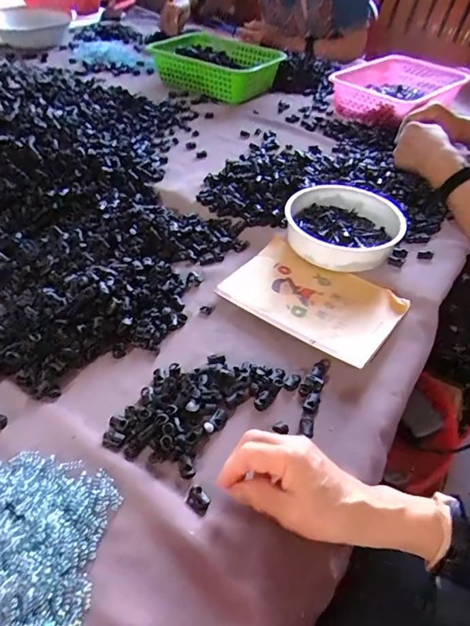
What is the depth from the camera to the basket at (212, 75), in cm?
101.3
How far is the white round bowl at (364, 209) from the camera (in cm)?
60.4
